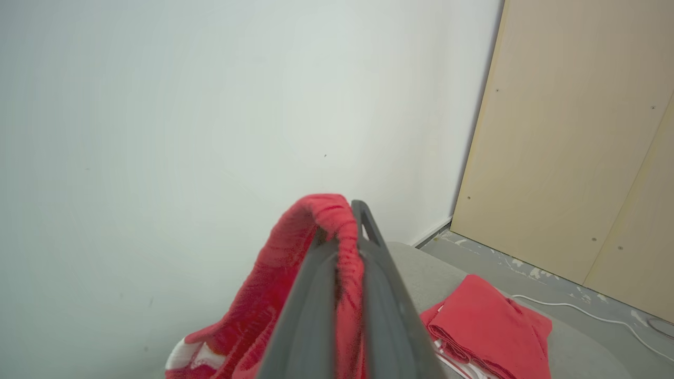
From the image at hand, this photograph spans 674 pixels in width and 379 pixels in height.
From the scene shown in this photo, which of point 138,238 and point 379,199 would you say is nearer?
point 138,238

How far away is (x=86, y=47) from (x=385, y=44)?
602 mm

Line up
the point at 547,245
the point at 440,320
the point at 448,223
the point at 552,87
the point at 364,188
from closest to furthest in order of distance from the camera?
the point at 440,320, the point at 364,188, the point at 552,87, the point at 547,245, the point at 448,223

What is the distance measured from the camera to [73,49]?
0.288 meters

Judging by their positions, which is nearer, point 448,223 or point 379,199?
point 379,199

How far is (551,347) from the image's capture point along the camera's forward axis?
389mm

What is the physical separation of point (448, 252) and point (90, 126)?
123.5cm

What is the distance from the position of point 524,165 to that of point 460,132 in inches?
11.55

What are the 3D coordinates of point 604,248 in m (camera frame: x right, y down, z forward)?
(0.999, 0.181, 0.906)

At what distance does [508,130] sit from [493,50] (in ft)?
1.258

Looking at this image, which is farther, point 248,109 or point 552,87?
point 552,87

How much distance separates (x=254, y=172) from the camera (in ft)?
1.660

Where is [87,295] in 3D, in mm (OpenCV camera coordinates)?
(-372, 142, 364)

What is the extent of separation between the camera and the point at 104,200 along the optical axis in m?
0.351

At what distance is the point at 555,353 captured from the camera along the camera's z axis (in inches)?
14.90

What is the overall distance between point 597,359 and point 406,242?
70.1 cm

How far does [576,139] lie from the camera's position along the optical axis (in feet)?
2.995

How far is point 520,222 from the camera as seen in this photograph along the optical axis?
3.583ft

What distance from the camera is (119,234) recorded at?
1.229ft

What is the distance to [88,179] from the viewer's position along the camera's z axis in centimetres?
33.2

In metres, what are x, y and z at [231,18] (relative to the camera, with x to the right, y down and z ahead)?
(-0.167, -0.291, 0.398)

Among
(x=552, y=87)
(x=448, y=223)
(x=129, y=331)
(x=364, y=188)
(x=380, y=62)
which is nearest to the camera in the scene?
(x=129, y=331)

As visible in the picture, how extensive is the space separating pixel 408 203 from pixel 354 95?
19.54 inches
